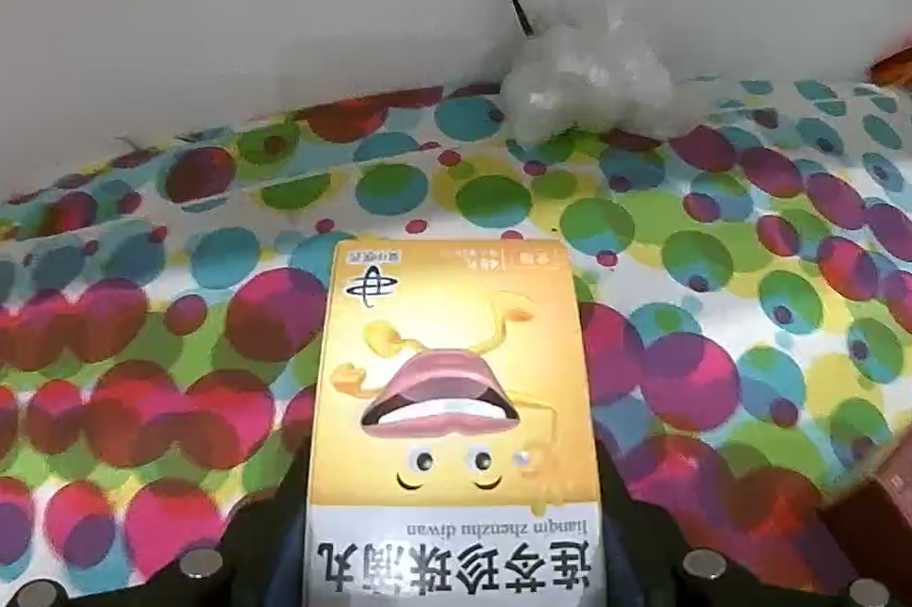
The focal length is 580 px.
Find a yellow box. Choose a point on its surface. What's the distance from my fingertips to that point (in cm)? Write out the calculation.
Where the fingertips would meet: pixel (450, 447), depth ≈ 13.1 cm
Yellow box: pixel (451, 448), depth ≈ 9.8 cm
Forward = object depth - fingertip depth = 9.8 - 13.1 = -3.3 cm
Right of the fingertips ≈ 0.0 cm
Down from the fingertips ≈ -0.8 cm
Straight-line distance = √(forward² + right² + down²) = √((-3.3)² + 0.0² + (-0.8)²) = 3.4 cm
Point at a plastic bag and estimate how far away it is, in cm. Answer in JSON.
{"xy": [583, 80], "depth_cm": 18.0}
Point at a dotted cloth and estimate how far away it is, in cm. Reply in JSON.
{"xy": [744, 249], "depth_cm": 17.4}
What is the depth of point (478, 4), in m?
0.191
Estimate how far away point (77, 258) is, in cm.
17.8
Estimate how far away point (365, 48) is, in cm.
19.8
